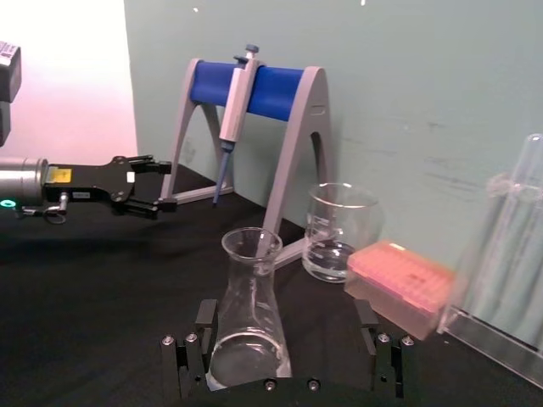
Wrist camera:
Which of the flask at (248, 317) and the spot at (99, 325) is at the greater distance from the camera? spot at (99, 325)
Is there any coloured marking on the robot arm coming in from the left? Yes, it has a small yellow label near where the silver part meets the black gripper.
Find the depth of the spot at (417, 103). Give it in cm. 41.2
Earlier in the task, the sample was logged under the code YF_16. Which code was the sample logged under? It was YF_16.
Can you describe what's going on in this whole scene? This looks like a lab bench covered in black, with a conical flask, a beaker, a box with a pinkish top and a clear rack of tubes. A pipette hangs on a stand with a blue crossbar. A robot gripper reaches in from the left, and another gripper's fingers show at the bottom.
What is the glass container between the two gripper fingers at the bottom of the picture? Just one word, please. Flask
